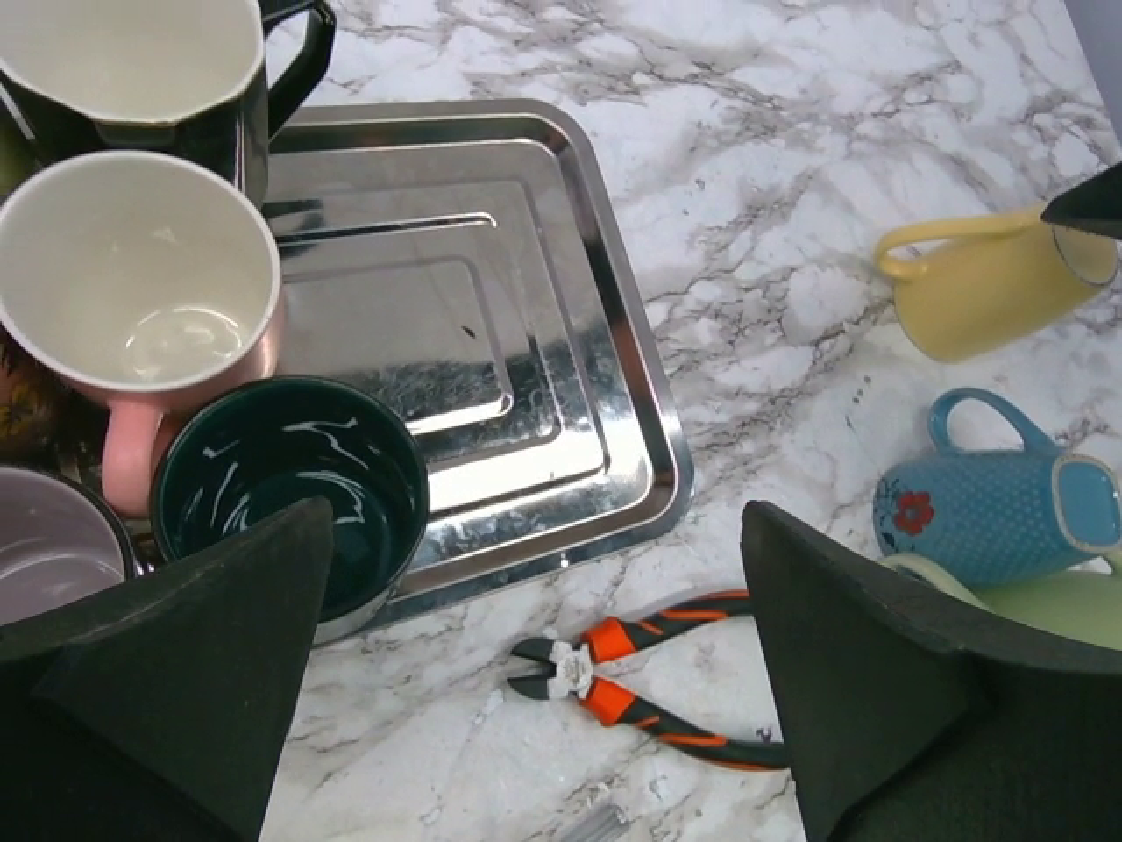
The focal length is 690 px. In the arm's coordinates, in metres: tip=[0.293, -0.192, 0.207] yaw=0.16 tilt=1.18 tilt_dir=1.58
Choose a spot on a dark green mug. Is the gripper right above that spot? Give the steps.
Dark green mug: pixel (277, 442)
Where the gripper would land: (414, 576)
Error right in the image ≈ -0.063 m
Error up in the image ≈ 0.049 m
Image right, in the arm's axes = (cos(yaw), sin(yaw)) = (cos(0.16), sin(0.16)) = (0.987, 0.159)
Image up, in the arm's axes = (-sin(yaw), cos(yaw)) = (-0.159, 0.987)
Move = error right · image right + error up · image up = -0.063 · (0.987, 0.159) + 0.049 · (-0.159, 0.987) = (-0.070, 0.038) m
Goal = tip + move = (0.293, -0.192) + (-0.070, 0.038) = (0.223, -0.154) m
Length of the move = √((-0.070)² + 0.038²) = 0.080 m
Lined up (within 0.02 m)? 0.080 ≥ 0.02, so no
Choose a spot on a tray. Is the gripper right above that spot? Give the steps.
Tray: pixel (461, 281)
Where the gripper would land: (414, 576)
Error right in the image ≈ 0.016 m
Error up in the image ≈ 0.153 m
Image right, in the arm's axes = (cos(yaw), sin(yaw)) = (cos(0.16), sin(0.16)) = (0.987, 0.159)
Image up, in the arm's axes = (-sin(yaw), cos(yaw)) = (-0.159, 0.987)
Move = error right · image right + error up · image up = 0.016 · (0.987, 0.159) + 0.153 · (-0.159, 0.987) = (-0.009, 0.154) m
Goal = tip + move = (0.293, -0.192) + (-0.009, 0.154) = (0.284, -0.038) m
Length of the move = √((-0.009)² + 0.154²) = 0.154 m
Lined up (within 0.02 m)? 0.154 ≥ 0.02, so no
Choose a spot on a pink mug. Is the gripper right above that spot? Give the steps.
Pink mug: pixel (142, 272)
Where the gripper would land: (414, 576)
Error right in the image ≈ -0.120 m
Error up in the image ≈ 0.112 m
Image right, in the arm's axes = (cos(yaw), sin(yaw)) = (cos(0.16), sin(0.16)) = (0.987, 0.159)
Image up, in the arm's axes = (-sin(yaw), cos(yaw)) = (-0.159, 0.987)
Move = error right · image right + error up · image up = -0.120 · (0.987, 0.159) + 0.112 · (-0.159, 0.987) = (-0.136, 0.091) m
Goal = tip + move = (0.293, -0.192) + (-0.136, 0.091) = (0.157, -0.101) m
Length of the move = √((-0.136)² + 0.091²) = 0.164 m
Lined up (within 0.02 m)? 0.164 ≥ 0.02, so no
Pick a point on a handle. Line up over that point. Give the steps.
Handle: pixel (1038, 442)
Where the gripper would land: (414, 576)
Error right in the image ≈ 0.316 m
Error up in the image ≈ 0.071 m
Image right, in the arm's axes = (cos(yaw), sin(yaw)) = (cos(0.16), sin(0.16)) = (0.987, 0.159)
Image up, in the arm's axes = (-sin(yaw), cos(yaw)) = (-0.159, 0.987)
Move = error right · image right + error up · image up = 0.316 · (0.987, 0.159) + 0.071 · (-0.159, 0.987) = (0.301, 0.120) m
Goal = tip + move = (0.293, -0.192) + (0.301, 0.120) = (0.594, -0.072) m
Length of the move = √(0.301² + 0.120²) = 0.324 m
Lined up to begin with (within 0.02 m)? 0.324 ≥ 0.02, so no
